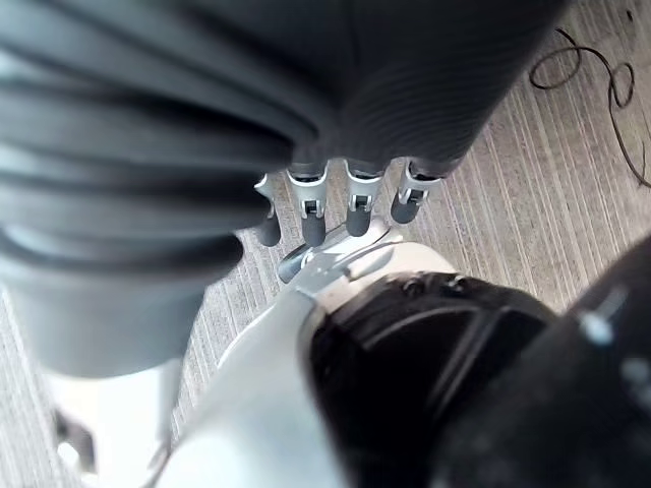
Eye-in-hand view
Checking: how far is the surface at column 78, row 465 from my camera right now?
a) 0.377 metres
b) 0.172 metres
c) 0.116 metres
d) 0.255 metres

c

Which is the more faraway one, the surface at column 494, row 161 or the surface at column 318, row 95?
a) the surface at column 318, row 95
b) the surface at column 494, row 161

b

Is the surface at column 376, row 97 nearer than 0.09 metres to the camera or not?
a) No
b) Yes

b

Depth to the surface at column 92, row 70, please.
a) 0.018 metres
b) 0.027 metres
c) 0.042 metres
d) 0.064 metres

c

